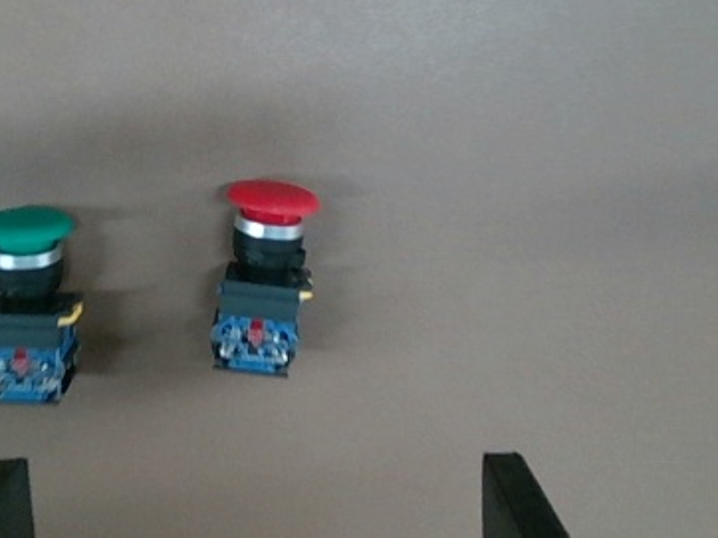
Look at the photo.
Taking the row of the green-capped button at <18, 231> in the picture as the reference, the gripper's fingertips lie below it.
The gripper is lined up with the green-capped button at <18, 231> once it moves 10.5 cm to the left and 2.6 cm up.
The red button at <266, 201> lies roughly 16.0 cm from the fingertips.
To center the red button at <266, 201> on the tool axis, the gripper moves 0.5 cm to the left and 3.7 cm up.
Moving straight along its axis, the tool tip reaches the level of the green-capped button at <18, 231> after 15.2 cm.
